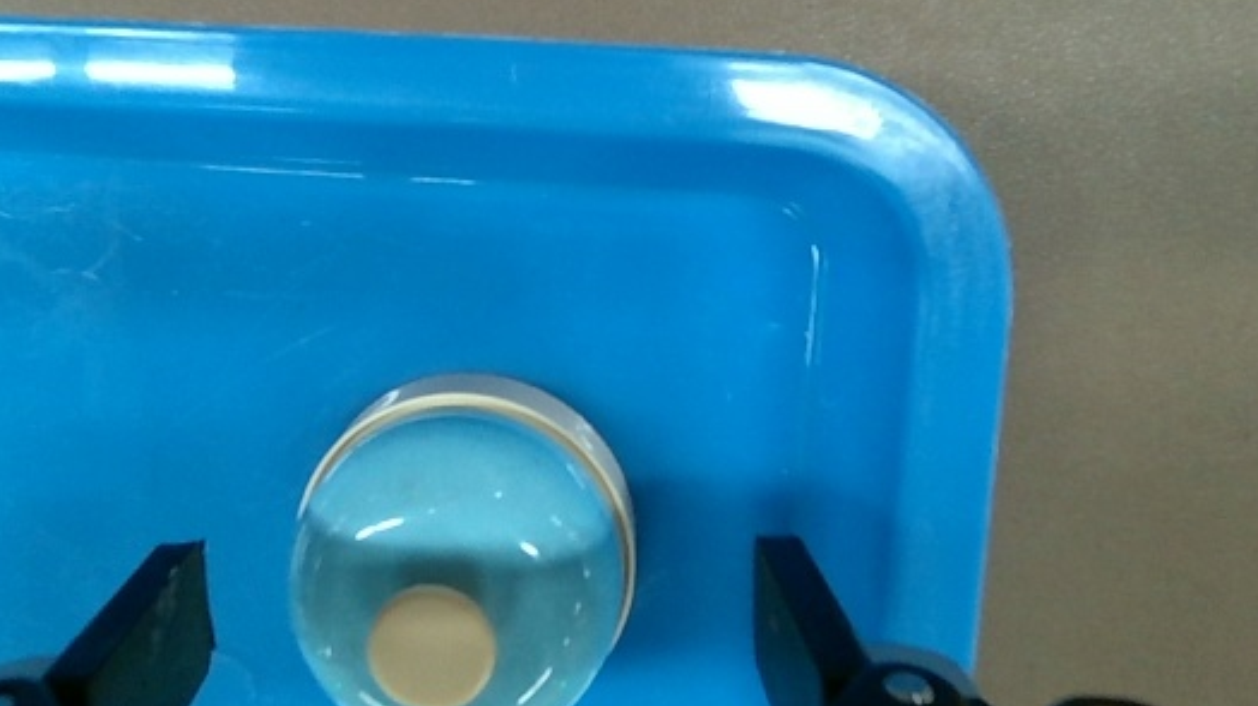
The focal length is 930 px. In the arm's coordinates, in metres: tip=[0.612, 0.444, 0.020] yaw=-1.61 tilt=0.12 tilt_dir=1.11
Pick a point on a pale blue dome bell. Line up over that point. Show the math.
Pale blue dome bell: at (464, 594)
Going straight down, the gripper lands at: (480, 555)
Error right in the picture ≈ 0.001 m
Error up in the picture ≈ 0.002 m
Picture right, in the arm's axes = (cos(yaw), sin(yaw)) = (cos(-1.61), sin(-1.61)) = (-0.039, -0.999)
Picture up, in the arm's axes = (-sin(yaw), cos(yaw)) = (0.999, -0.039)
Move = error right * picture right + error up * picture up = 0.001 * (-0.039, -0.999) + 0.002 * (0.999, -0.039) = (0.002, -0.001) m
Target = tip + move = (0.612, 0.444) + (0.002, -0.001) = (0.614, 0.443) m
Distance to move = sqrt(0.002^2 + (-0.001)^2) = 0.002 m
Lined up already (within 0.02 m)? 0.002 < 0.02, so yes
